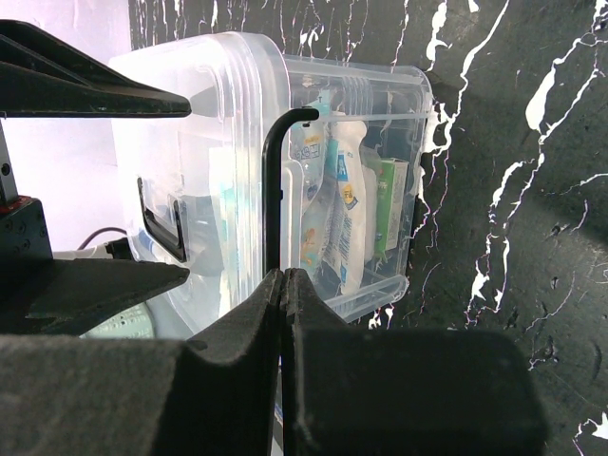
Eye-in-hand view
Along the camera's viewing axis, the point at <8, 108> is 12.3 centimeters out.
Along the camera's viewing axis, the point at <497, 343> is 3.4 centimeters out.
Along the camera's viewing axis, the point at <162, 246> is 24.9 centimeters out.
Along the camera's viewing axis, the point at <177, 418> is 2.9 centimeters out.
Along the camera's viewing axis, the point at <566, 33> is 16.1 centimeters out.
